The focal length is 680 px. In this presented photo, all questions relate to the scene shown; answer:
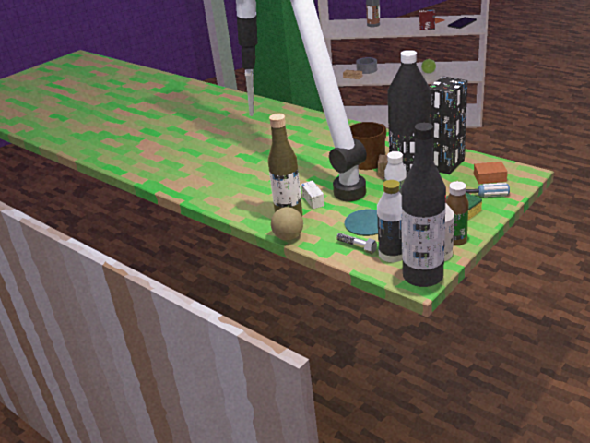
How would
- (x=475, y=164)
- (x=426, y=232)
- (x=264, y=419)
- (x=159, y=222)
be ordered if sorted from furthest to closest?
(x=159, y=222)
(x=475, y=164)
(x=426, y=232)
(x=264, y=419)

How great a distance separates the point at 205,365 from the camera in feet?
3.503

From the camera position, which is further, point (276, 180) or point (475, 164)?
point (475, 164)

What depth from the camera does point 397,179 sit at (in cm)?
140.1

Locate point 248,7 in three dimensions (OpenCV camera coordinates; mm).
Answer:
(-102, -471, 1513)

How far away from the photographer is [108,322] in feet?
4.061

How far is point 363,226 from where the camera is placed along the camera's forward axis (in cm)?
140.2

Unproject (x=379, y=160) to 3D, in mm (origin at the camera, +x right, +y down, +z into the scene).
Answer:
(194, -141, 1561)

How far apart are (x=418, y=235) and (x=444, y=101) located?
0.425 m

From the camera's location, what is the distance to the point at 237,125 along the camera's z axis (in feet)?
6.179

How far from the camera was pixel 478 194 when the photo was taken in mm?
1457

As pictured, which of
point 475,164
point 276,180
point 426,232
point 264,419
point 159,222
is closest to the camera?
point 264,419

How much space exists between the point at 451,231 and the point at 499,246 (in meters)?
1.313

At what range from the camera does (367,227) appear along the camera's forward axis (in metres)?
1.398

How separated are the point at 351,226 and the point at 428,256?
25.3 centimetres

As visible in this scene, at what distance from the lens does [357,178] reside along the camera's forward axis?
1.488m

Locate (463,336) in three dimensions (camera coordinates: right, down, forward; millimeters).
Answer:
(527, 359, 2112)

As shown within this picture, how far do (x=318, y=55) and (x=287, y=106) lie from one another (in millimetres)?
583

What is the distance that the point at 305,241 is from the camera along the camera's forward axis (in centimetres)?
138.5

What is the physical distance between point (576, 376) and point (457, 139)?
865mm

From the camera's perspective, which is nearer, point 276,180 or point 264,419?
point 264,419

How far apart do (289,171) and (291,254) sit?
168 millimetres
